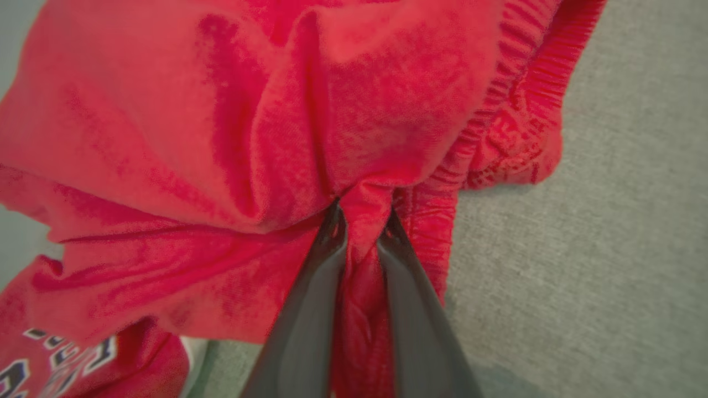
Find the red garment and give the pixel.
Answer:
(222,139)

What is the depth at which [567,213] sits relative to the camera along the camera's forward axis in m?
0.09

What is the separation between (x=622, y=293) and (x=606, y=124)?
0.06 meters

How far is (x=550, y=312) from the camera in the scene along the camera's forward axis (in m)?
0.08

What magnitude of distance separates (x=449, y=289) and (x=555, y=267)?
3.3 cm

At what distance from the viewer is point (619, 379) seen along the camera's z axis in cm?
7.1

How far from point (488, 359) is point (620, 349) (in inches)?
1.50

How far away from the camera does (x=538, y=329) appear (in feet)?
0.25

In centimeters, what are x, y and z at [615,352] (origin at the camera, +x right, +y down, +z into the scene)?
(7.5, 4.7, 7.3)

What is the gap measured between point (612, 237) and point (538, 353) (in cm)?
4.3

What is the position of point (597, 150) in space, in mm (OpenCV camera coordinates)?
(83, -13, 89)

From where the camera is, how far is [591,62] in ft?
0.33

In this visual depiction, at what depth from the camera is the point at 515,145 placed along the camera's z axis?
0.288ft

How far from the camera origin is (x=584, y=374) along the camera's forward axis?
72 millimetres

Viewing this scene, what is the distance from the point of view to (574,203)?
0.09 m
